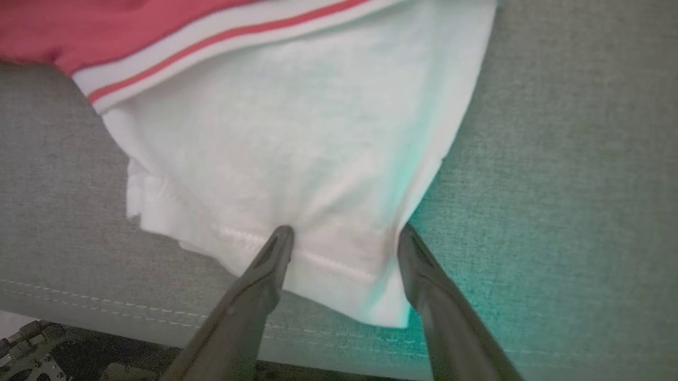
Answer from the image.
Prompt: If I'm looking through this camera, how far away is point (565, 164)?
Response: Roughly 8.9 cm from the viewpoint.

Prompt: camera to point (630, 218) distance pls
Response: Maybe 8.8 cm.

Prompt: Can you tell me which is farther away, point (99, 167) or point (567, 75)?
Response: Point (99, 167) is the more distant one.

